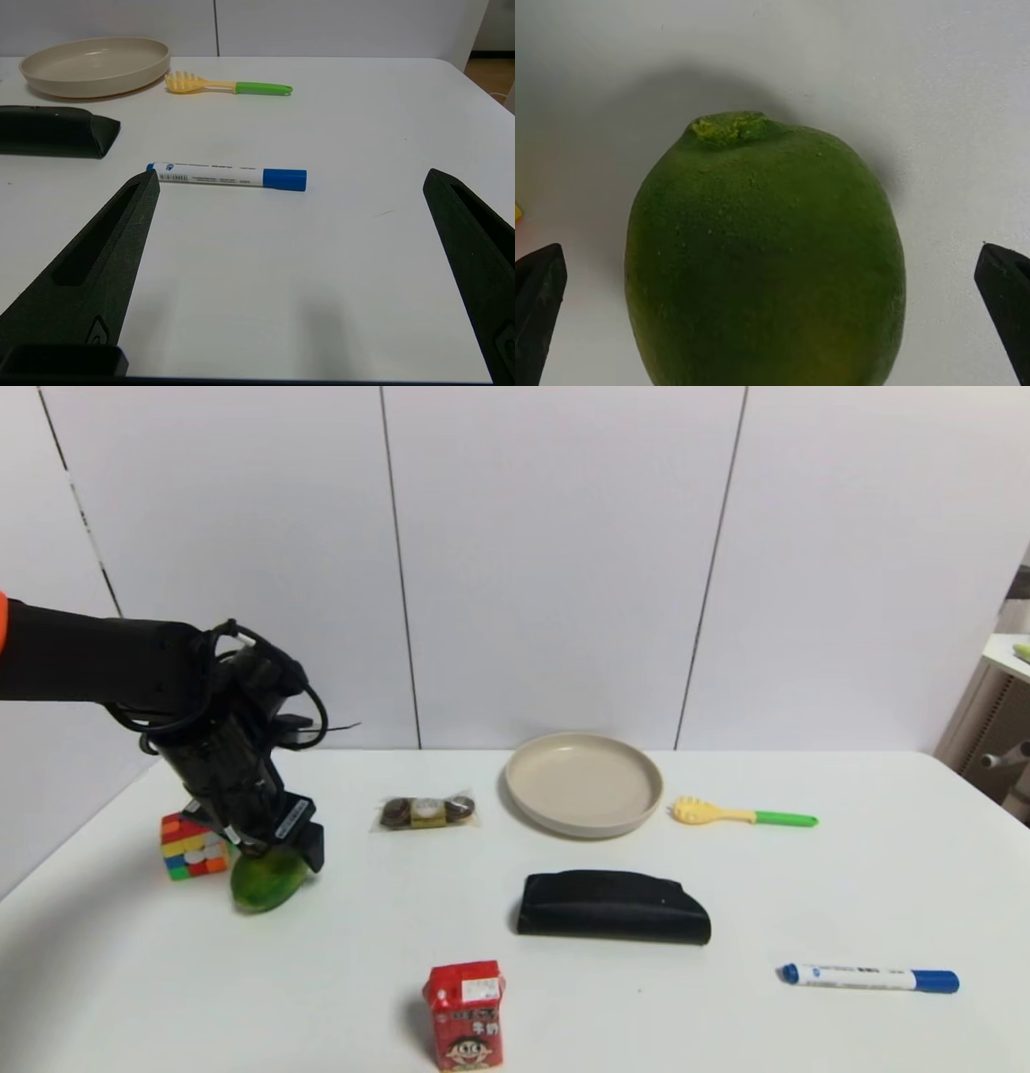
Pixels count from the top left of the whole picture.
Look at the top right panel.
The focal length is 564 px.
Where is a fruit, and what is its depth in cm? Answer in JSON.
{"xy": [765, 282], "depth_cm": 10.7}
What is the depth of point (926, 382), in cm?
18.5
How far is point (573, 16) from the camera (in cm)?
15.4
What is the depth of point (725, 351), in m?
0.110
